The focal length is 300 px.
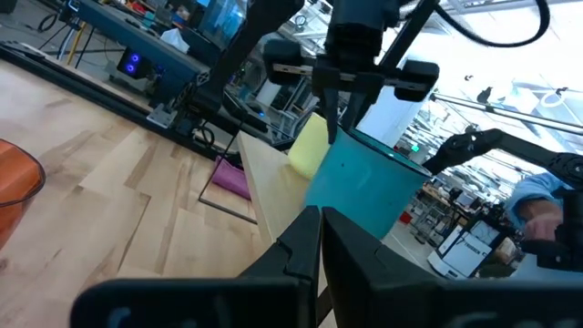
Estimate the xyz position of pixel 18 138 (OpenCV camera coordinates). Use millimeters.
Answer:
(-369, -38, 391)

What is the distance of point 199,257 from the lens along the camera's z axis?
39.1 cm

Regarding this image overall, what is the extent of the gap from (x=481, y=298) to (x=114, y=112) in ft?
2.479

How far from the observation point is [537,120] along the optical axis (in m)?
3.799

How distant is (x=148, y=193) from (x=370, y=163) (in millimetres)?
343

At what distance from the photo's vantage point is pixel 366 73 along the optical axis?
304mm

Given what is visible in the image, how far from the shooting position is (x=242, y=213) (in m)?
0.576

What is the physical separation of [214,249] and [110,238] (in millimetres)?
138

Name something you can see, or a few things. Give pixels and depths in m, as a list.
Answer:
- yellow mug [310,145]: 0.453 m
- teal mug [365,197]: 0.295 m

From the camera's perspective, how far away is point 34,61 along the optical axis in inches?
23.69

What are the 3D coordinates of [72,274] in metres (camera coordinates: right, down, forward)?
(-0.204, 0.099, 0.268)

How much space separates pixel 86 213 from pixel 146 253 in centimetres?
8.5

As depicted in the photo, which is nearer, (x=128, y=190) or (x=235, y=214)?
(x=128, y=190)

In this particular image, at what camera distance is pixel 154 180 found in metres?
0.494

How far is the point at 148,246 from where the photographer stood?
0.354 metres

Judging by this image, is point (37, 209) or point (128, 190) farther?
point (128, 190)

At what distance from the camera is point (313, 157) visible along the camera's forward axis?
1.478ft

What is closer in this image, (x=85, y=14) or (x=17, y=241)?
(x=17, y=241)
